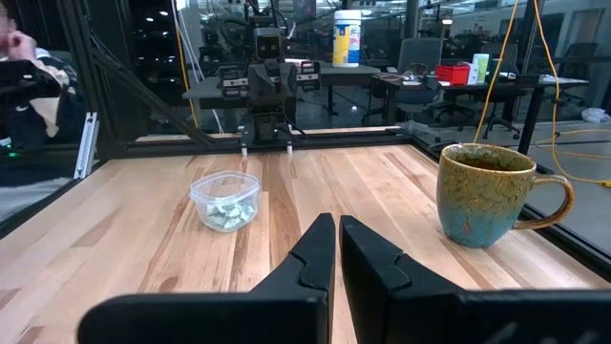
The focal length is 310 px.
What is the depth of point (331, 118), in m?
3.704
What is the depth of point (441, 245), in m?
0.398
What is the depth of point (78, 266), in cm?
35.9
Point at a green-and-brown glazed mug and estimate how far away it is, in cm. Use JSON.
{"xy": [487, 180], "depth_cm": 33.8}
